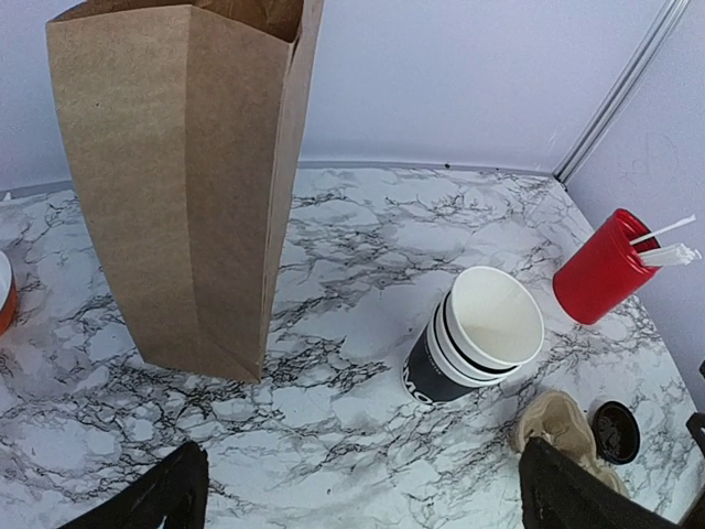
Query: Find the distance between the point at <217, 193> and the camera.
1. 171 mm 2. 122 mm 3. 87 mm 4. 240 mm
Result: 1.
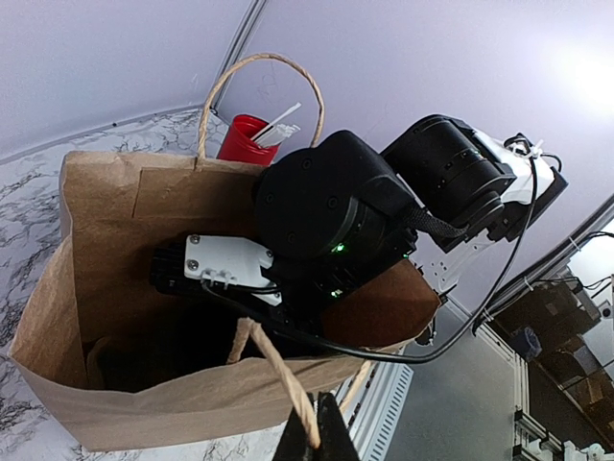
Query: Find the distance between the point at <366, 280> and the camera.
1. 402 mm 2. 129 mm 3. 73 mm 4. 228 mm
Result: 4.
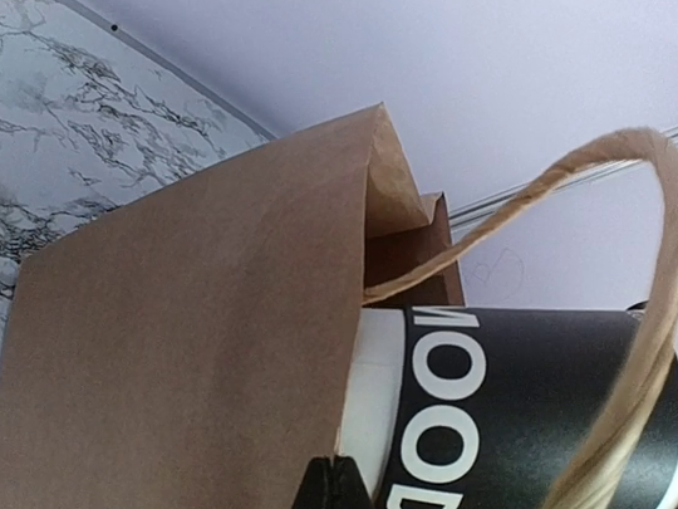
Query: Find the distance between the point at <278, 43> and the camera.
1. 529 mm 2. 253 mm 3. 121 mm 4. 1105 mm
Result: 1.
